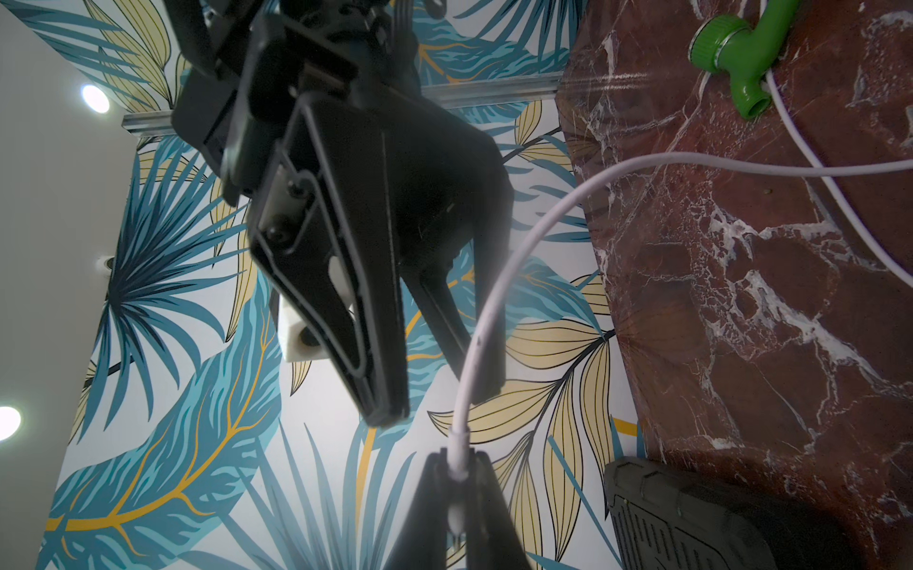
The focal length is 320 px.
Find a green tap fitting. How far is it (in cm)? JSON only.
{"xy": [727, 48], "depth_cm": 27.2}
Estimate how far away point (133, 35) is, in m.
0.558
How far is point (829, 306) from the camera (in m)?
0.242
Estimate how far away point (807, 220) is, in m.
0.252
